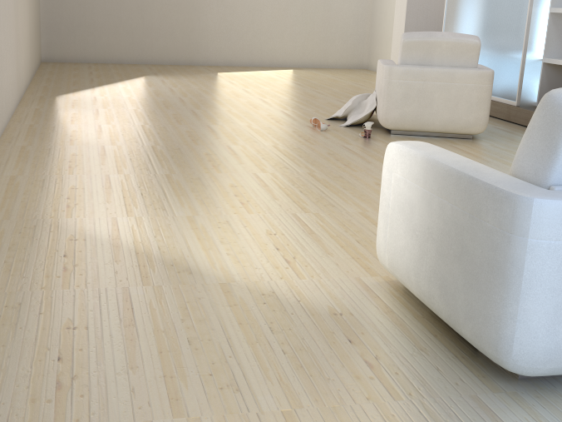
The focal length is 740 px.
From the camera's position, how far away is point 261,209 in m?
3.80

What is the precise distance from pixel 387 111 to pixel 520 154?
399 cm

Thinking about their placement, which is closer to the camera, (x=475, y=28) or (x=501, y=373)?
(x=501, y=373)

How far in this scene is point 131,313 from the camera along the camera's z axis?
2.47 metres

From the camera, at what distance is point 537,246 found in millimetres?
1977

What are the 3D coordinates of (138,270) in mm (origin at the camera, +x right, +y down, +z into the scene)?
(-556, 233, 2857)

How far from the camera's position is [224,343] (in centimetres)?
230

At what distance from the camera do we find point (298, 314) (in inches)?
100

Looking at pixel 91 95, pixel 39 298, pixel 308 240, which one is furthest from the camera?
pixel 91 95

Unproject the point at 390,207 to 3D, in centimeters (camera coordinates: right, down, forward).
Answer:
(40, -1, 272)

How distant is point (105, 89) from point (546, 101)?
6.90 meters

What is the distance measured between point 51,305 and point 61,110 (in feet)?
14.8

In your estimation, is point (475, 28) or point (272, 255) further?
point (475, 28)

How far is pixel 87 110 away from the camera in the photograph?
6.73 m

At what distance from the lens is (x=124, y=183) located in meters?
4.17

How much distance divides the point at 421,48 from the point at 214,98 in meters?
2.69

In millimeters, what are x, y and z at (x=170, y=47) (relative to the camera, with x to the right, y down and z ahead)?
(-1771, -2634, 11702)

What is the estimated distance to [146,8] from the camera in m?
11.4

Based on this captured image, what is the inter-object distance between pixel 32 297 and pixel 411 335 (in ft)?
4.28

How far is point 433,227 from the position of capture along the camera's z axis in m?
2.40

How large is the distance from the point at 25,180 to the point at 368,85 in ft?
22.0

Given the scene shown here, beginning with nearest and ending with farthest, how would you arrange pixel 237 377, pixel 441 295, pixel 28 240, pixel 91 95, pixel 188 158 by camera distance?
pixel 237 377 → pixel 441 295 → pixel 28 240 → pixel 188 158 → pixel 91 95

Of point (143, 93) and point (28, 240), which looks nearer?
point (28, 240)
